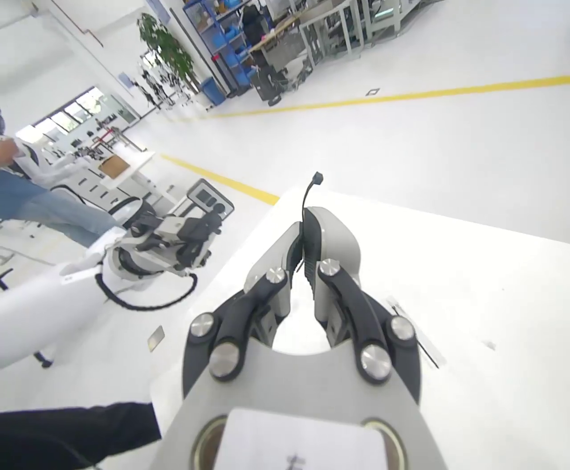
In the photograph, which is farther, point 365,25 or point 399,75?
point 365,25

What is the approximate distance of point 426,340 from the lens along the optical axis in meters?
0.28

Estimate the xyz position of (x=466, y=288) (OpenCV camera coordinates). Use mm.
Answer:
(246, 103, 297)

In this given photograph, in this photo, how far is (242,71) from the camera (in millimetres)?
4254

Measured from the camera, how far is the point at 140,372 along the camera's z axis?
132.7cm

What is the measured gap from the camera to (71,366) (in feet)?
5.15

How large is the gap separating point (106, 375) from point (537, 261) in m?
2.31

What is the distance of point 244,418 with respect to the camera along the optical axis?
4.7cm

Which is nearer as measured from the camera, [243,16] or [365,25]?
[365,25]

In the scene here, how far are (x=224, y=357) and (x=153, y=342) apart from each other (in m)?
1.94

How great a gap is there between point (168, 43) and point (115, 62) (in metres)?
1.69

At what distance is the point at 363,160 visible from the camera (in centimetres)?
161.6

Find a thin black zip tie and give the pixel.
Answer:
(318, 178)

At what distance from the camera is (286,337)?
36.1 centimetres

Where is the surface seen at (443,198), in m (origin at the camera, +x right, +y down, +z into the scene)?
(0.814, -0.121, 1.141)

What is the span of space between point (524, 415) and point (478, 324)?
0.09 meters

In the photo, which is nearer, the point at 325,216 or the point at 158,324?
the point at 325,216

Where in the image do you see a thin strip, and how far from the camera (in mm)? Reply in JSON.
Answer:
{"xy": [428, 354], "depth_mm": 271}

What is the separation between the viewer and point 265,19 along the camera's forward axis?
10.586 feet
